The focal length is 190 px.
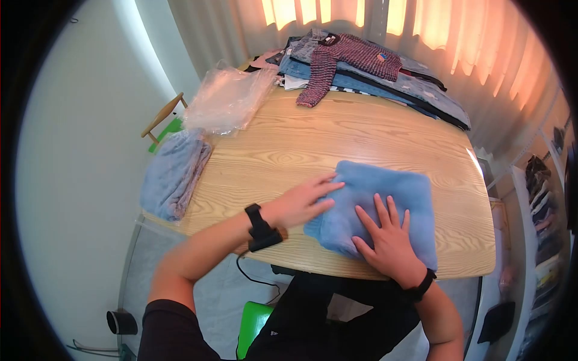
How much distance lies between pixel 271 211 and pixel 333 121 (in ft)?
1.28

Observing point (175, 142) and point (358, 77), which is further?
point (358, 77)

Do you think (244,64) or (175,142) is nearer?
(175,142)

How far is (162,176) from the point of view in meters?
0.44

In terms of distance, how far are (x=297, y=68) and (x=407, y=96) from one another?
0.50 meters

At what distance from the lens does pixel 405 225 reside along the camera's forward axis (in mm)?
333

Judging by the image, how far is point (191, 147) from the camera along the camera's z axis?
48.6 centimetres

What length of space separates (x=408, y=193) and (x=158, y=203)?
0.64 m

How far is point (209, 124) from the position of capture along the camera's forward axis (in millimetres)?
556

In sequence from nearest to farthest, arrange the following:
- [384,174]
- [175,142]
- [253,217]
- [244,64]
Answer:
1. [253,217]
2. [384,174]
3. [175,142]
4. [244,64]

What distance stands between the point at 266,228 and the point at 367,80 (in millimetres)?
684

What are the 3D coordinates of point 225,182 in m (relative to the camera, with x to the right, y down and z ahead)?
(-0.206, -0.016, 0.495)

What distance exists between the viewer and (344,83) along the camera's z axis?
666 millimetres

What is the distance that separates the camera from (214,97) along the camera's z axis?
2.050 ft

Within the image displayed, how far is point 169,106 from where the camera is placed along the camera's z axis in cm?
89.7

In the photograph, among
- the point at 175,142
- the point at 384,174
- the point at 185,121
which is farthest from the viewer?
the point at 185,121

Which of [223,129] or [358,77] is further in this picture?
[358,77]

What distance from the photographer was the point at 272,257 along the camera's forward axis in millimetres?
390

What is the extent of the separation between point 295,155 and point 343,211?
0.750 feet

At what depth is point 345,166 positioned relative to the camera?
0.39 meters

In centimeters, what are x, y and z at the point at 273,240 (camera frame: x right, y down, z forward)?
(-5.0, 10.6, 35.9)

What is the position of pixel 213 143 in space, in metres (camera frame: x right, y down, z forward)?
(-0.294, -0.153, 0.581)

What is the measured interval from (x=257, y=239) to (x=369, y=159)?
358mm
